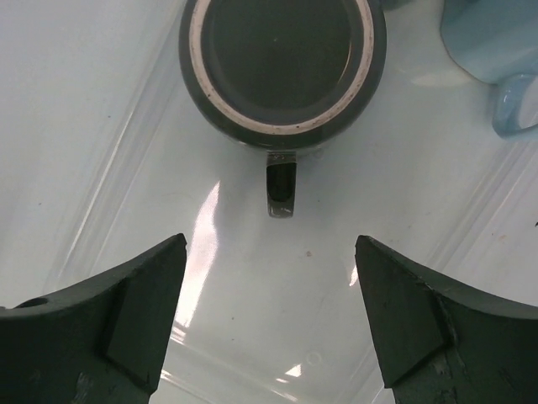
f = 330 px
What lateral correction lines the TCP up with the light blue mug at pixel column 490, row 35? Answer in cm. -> right by 10.9
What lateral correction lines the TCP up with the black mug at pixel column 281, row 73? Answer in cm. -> right by 0.5
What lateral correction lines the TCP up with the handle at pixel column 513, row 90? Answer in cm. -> right by 14.3
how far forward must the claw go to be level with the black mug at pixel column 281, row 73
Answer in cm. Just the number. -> 4.3
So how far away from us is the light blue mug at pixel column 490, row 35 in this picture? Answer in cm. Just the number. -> 16.0
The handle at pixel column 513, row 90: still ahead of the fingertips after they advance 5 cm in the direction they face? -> Yes.
